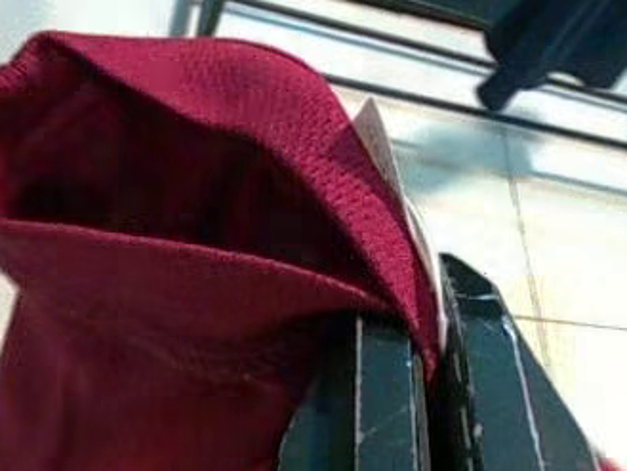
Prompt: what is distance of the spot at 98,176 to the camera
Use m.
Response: 0.123m

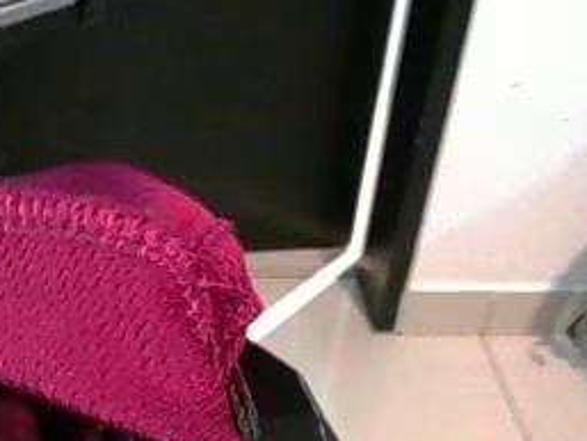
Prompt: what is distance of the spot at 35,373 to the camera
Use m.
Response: 0.087m

